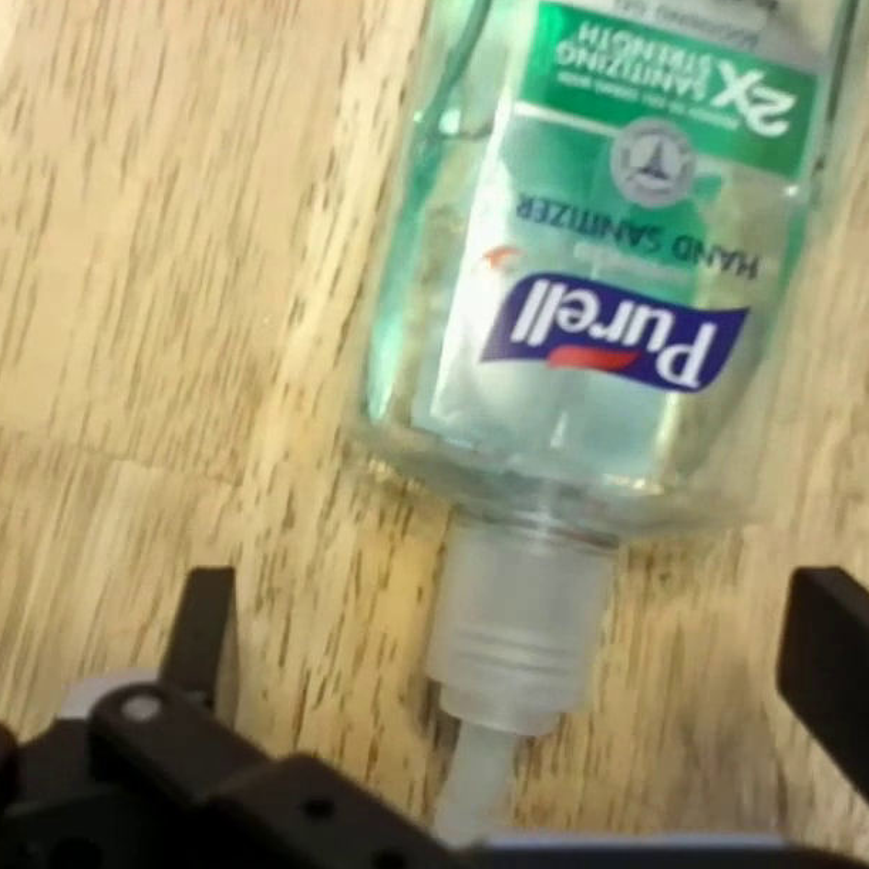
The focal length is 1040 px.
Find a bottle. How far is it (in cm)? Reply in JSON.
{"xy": [612, 245], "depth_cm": 15.3}
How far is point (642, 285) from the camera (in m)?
0.153
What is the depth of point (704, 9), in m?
0.155
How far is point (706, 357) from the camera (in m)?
0.153
